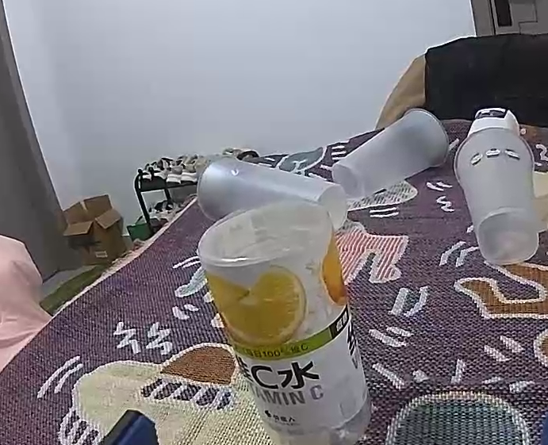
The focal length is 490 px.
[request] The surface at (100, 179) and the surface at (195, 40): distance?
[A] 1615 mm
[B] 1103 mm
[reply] [B] 1103 mm
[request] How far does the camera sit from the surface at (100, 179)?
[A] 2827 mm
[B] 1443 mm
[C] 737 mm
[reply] [A] 2827 mm
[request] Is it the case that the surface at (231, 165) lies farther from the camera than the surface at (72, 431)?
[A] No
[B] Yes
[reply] [B] Yes
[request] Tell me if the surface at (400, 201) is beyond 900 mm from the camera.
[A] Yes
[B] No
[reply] [B] No
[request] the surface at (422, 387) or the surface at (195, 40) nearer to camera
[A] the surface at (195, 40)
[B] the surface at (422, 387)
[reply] [B] the surface at (422, 387)
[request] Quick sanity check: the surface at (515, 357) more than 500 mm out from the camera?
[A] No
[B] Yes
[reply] [A] No
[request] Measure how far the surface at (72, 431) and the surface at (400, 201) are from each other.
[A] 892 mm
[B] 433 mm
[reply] [B] 433 mm
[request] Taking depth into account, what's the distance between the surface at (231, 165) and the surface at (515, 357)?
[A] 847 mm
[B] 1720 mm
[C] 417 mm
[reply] [C] 417 mm
